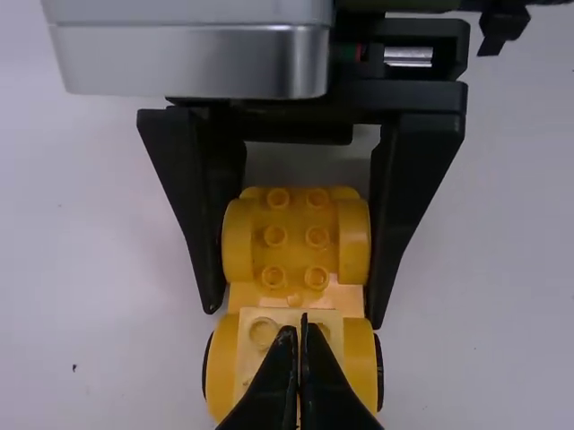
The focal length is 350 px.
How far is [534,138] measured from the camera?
0.176 meters

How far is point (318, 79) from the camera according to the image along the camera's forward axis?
6.4 cm

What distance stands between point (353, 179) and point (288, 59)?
117 millimetres

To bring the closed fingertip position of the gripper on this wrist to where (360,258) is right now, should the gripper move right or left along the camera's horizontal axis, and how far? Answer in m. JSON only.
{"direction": "right", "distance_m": 0.024}

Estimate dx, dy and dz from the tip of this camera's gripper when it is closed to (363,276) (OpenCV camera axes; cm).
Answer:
(2.5, -1.3, 3.7)

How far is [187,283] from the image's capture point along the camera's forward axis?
0.517 feet

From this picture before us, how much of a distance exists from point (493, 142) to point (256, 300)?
0.142 metres

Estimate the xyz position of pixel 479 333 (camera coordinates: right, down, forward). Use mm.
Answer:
(76, 47, 143)

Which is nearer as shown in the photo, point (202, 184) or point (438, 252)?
point (202, 184)

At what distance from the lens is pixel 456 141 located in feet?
0.324

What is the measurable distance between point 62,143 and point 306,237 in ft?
0.498

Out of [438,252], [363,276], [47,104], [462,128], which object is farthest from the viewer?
[47,104]

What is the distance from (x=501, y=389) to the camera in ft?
0.442

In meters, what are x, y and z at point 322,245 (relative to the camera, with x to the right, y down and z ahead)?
(0.011, 0.011, 0.135)

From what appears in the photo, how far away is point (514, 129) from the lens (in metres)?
0.179

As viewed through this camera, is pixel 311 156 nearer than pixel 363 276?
No

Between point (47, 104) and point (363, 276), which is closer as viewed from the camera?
point (363, 276)

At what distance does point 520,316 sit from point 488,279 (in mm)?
19

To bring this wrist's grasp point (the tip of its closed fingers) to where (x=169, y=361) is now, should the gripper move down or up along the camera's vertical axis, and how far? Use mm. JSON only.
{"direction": "down", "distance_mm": 25}

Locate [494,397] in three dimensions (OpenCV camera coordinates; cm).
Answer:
(7.7, 6.9, 13.4)

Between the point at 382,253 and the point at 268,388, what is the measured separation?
6.9cm

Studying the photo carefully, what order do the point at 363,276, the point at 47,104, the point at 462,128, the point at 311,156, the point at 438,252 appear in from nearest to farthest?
the point at 462,128
the point at 363,276
the point at 438,252
the point at 311,156
the point at 47,104

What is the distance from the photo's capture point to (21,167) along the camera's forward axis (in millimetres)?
187

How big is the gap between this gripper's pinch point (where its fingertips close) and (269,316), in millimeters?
20

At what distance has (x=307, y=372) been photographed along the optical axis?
0.068 m

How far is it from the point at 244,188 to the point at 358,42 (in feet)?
0.305

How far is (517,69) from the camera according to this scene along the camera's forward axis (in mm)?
193
